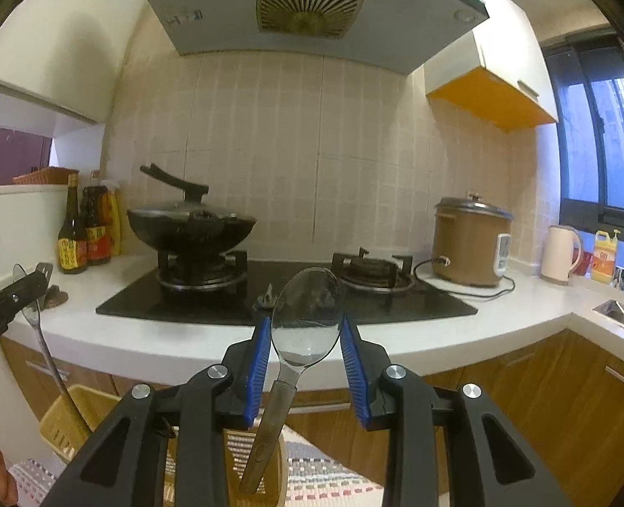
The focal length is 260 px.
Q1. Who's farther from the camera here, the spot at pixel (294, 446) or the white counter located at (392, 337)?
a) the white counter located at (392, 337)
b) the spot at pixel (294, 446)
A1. a

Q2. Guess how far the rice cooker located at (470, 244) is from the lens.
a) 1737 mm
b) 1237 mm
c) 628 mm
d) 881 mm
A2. c

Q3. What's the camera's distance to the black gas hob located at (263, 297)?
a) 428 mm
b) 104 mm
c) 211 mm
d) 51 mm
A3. a

